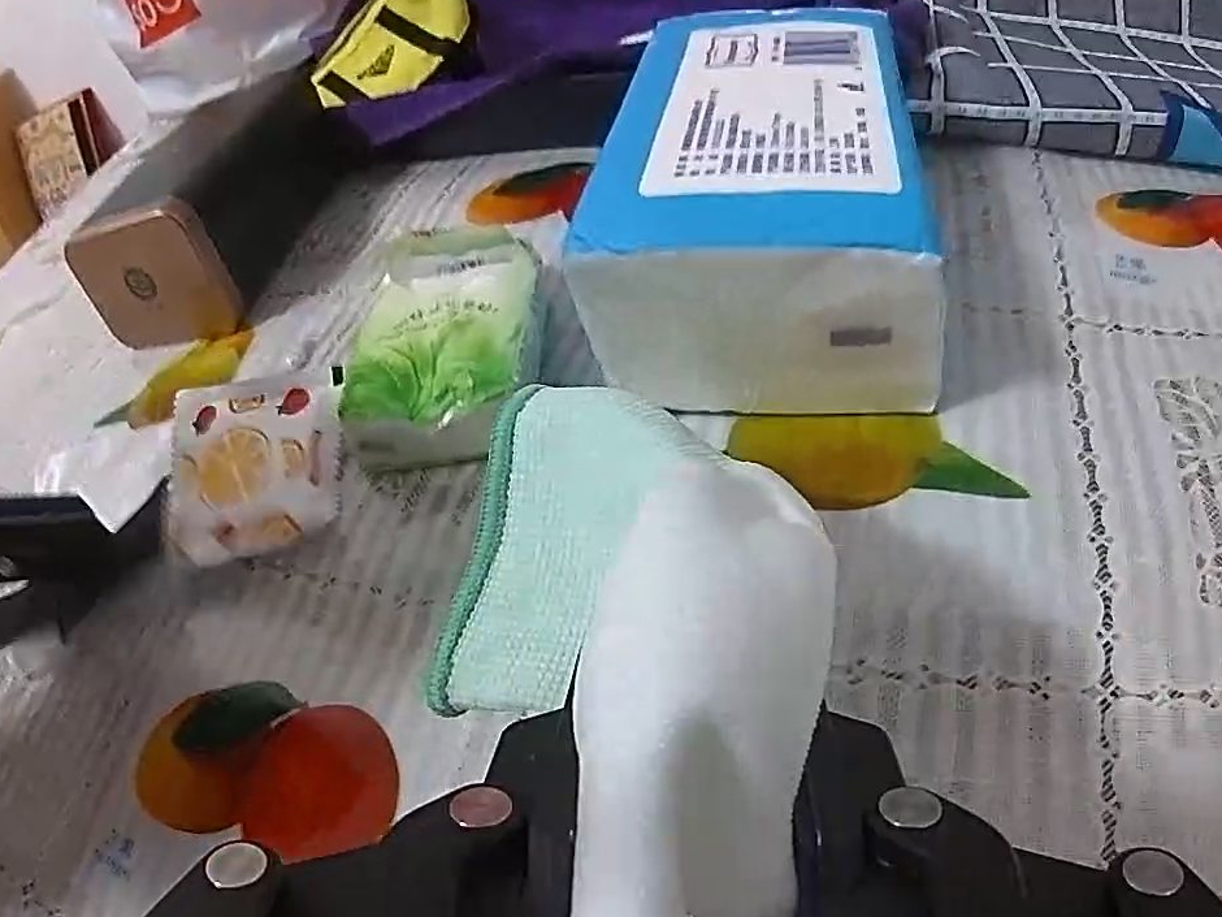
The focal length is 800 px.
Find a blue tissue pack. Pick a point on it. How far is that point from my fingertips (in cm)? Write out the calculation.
Where the fingertips would meet: at (701, 671), depth ≈ 12.9 cm
Blue tissue pack: at (765, 217), depth ≈ 17.8 cm
Forward = object depth − fingertip depth = 17.8 − 12.9 = 4.9 cm
Right of the fingertips ≈ 1.5 cm
Down from the fingertips ≈ -9.0 cm
Total distance = √(forward² + right² + down²) = √(4.9² + 1.5² + (-9.0)²) = 10.4 cm
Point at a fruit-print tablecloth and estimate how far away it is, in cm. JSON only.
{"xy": [1200, 478], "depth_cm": 17.8}
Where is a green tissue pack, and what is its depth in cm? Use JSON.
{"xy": [446, 347], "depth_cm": 21.7}
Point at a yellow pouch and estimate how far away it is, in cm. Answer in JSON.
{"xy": [394, 35], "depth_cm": 37.1}
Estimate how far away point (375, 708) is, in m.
0.17
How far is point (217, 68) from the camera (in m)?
0.48
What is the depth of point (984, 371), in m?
0.21
